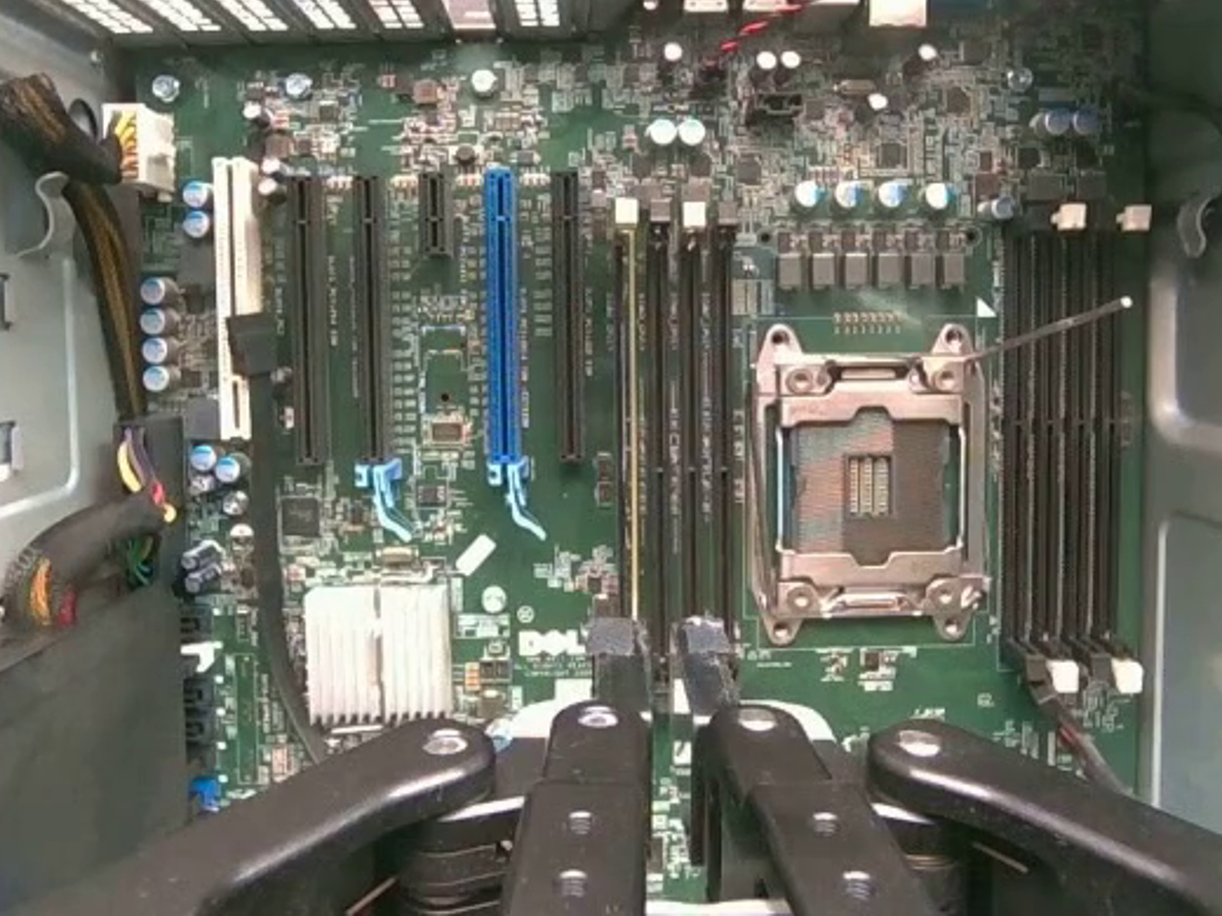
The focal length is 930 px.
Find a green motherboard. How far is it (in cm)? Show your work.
Position in the image: (536, 259)
Opposite edges: (155, 399), (1139, 360)
Span in pixels = √((1139 − 155)² + (399 − 360)²) = 985 px
True span ≈ 32.0 cm
Depth = focal length × true span / span in pixels = 930 × 32.0 / 985 = 30.2 cm
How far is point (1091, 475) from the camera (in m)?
0.30
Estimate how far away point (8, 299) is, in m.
0.24
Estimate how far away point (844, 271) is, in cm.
29.3
